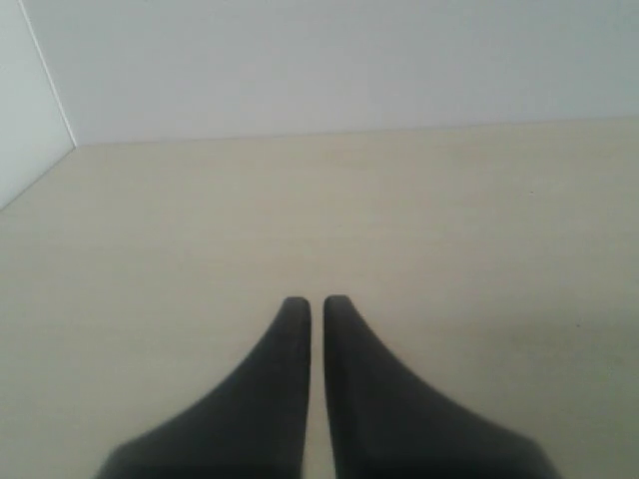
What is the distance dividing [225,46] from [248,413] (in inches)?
25.02

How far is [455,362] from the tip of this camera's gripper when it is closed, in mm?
244

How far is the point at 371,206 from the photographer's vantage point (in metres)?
0.52

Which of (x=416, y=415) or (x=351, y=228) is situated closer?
(x=416, y=415)

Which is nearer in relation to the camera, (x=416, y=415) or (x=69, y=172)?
(x=416, y=415)

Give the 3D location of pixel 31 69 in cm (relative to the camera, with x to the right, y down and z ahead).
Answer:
(-38.1, -19.7, 66.2)

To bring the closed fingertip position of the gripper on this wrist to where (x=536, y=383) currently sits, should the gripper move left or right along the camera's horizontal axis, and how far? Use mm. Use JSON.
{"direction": "right", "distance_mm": 138}

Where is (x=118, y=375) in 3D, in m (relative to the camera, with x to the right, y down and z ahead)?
(-0.142, 0.113, 0.354)

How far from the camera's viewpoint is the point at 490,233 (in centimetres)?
45.9

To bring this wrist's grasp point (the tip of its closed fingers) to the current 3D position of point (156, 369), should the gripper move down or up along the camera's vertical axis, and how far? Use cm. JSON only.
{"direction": "down", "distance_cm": 7.7}

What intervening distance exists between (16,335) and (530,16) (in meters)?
0.62

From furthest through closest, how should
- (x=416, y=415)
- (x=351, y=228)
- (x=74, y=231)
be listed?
(x=74, y=231), (x=351, y=228), (x=416, y=415)

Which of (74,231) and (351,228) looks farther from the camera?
(74,231)

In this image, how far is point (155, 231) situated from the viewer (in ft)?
1.69

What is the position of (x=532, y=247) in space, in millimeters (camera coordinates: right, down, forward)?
(189, 27, 434)

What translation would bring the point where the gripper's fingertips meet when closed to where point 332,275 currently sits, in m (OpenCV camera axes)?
(0.012, 0.019, 0.307)

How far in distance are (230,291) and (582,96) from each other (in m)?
0.51

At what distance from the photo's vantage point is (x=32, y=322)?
1.345 ft

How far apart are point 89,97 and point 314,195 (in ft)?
1.25

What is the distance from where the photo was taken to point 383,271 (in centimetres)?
42.4

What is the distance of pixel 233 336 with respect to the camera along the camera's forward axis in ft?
1.23

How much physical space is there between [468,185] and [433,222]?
0.09 meters

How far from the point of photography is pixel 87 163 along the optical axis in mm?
687

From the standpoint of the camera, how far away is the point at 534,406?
0.30m

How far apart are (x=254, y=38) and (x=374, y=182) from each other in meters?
0.25

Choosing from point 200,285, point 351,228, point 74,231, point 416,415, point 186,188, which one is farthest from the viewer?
point 186,188

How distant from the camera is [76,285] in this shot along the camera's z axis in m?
0.45
